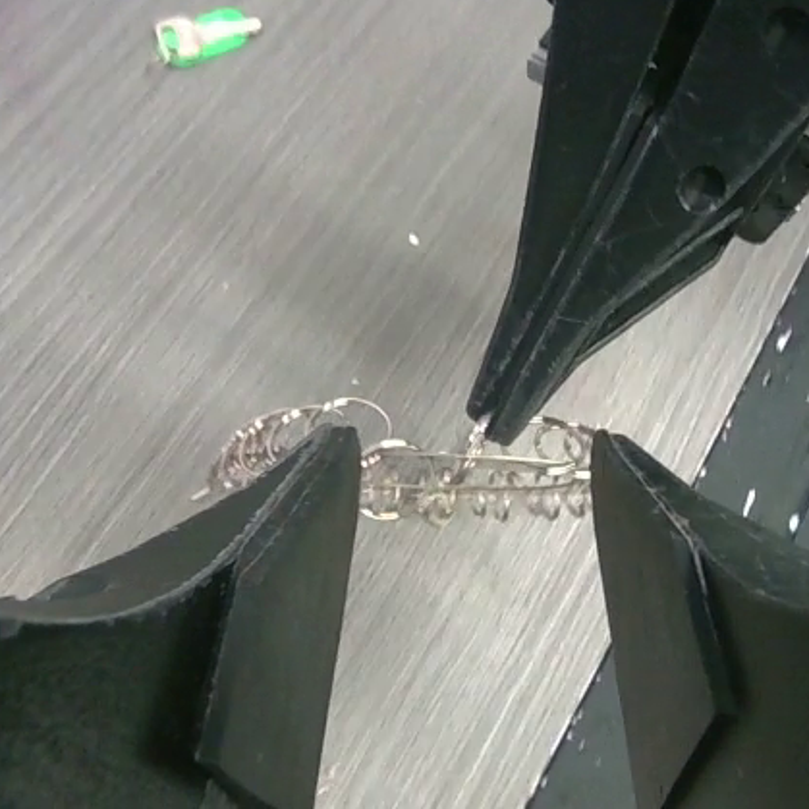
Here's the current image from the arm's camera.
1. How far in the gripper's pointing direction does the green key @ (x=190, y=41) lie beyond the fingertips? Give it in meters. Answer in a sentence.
Moving straight along its axis, the tool tip reaches the level of the green key @ (x=190, y=41) after 0.293 m.
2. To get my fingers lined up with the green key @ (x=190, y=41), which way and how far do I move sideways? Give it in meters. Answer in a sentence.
The left/right displacement of the green key @ (x=190, y=41) relative to the tool tip is 0.150 m to the left.
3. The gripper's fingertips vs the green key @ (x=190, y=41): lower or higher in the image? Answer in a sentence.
The gripper's fingertips are lower in the image.
